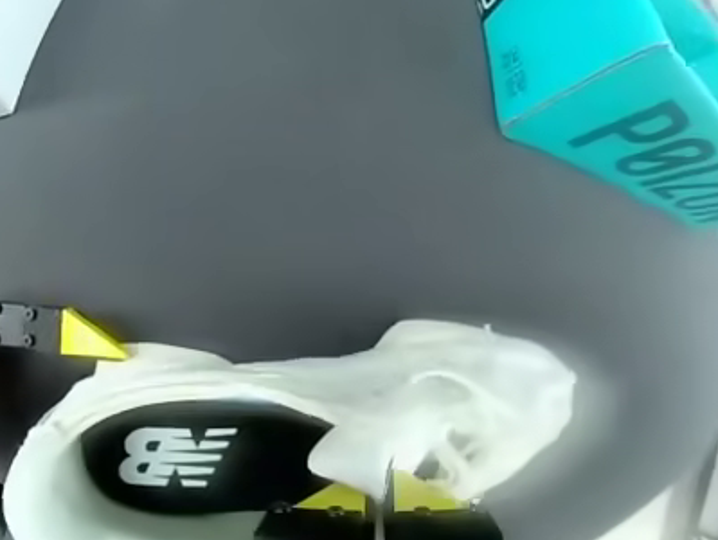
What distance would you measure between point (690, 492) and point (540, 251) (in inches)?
22.74

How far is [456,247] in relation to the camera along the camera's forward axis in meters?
0.247

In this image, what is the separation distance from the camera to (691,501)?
0.384m

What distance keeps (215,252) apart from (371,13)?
21.7 centimetres

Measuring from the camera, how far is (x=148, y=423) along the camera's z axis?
143 mm

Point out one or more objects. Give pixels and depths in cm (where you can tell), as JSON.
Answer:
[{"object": "insole", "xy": [184, 454], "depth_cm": 14.8}, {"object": "tongue", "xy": [362, 438]}]

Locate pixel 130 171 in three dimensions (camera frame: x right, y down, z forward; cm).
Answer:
(-13.2, -6.2, 18.8)

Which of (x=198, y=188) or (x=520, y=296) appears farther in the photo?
(x=520, y=296)

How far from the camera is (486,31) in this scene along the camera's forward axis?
0.278 m

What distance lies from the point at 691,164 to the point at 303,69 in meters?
0.327

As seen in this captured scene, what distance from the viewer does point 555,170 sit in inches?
11.40

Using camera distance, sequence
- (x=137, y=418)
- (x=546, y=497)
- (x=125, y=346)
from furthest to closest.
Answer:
(x=546, y=497) > (x=125, y=346) > (x=137, y=418)

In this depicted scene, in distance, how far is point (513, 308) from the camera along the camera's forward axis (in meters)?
0.258

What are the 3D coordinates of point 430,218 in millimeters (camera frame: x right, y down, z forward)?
(46, -34, 243)

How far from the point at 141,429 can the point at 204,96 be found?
0.622 ft

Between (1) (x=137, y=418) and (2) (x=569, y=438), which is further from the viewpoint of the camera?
(2) (x=569, y=438)

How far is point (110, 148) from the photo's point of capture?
185 mm

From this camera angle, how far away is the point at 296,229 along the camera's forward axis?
0.215 metres
